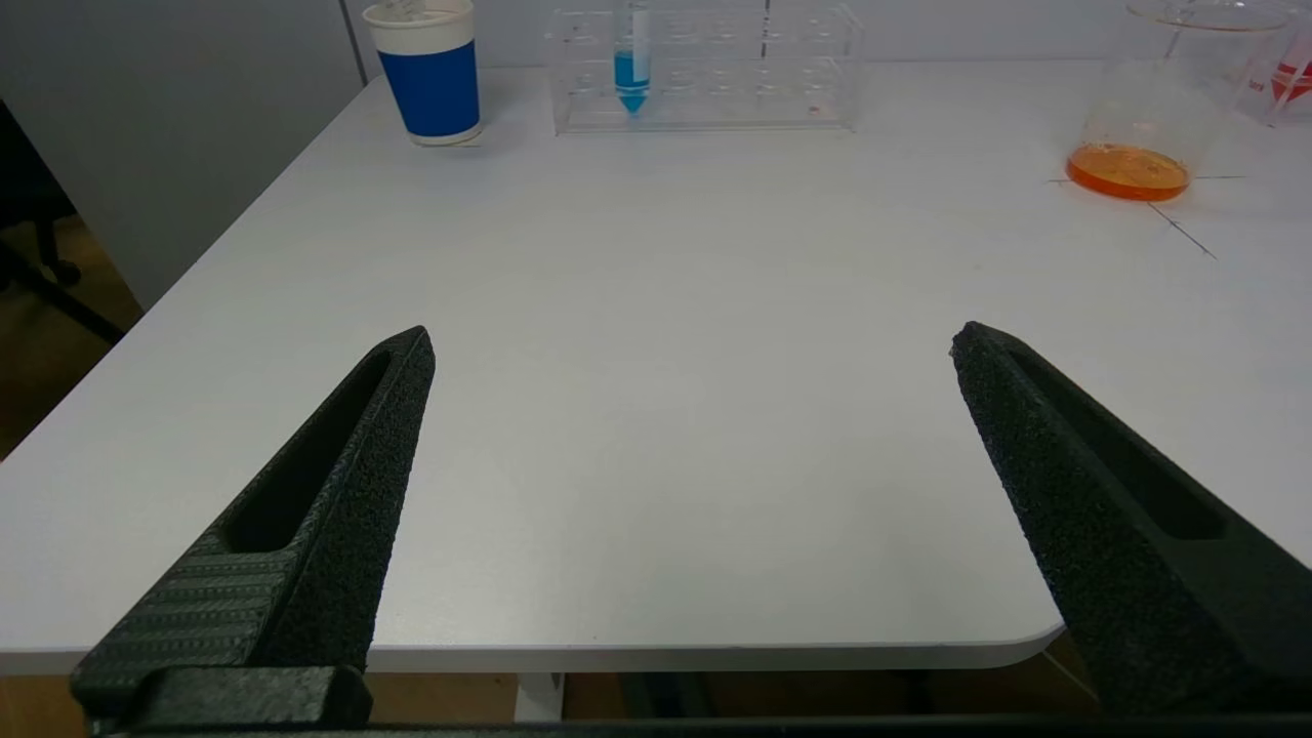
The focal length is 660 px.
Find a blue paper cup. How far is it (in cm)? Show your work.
Position in the image: (425, 44)
Endpoints: (386, 75), (475, 69)
Span in the image = sqrt((475 - 386)**2 + (75 - 69)**2) = 89 px
True span ~ 6.5 cm
Distance from the camera = focal length * true span / span in the image = 660 * 6.5 / 89 = 48.2 cm
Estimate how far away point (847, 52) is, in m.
0.57
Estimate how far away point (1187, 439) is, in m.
0.28
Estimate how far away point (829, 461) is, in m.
0.27
